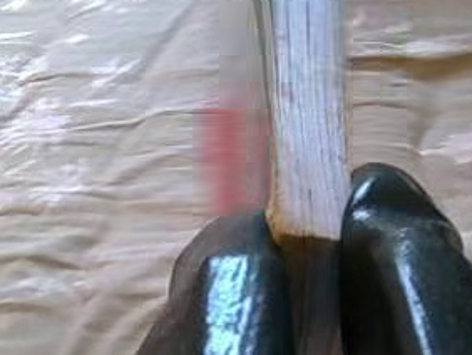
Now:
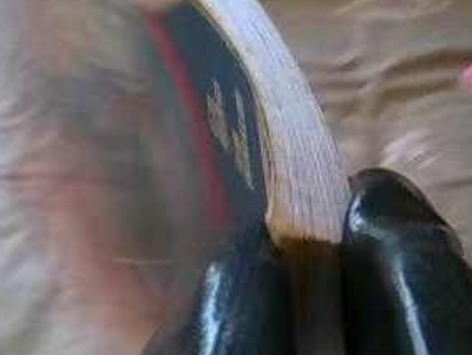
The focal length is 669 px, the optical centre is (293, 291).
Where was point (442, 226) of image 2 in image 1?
on the gripper
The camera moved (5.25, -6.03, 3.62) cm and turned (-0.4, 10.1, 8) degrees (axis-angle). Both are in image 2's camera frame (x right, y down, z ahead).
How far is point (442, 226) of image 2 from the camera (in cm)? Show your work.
In image 1: it moves with the camera, so can't triangulate
Estimated depth ≈ 7.8 cm
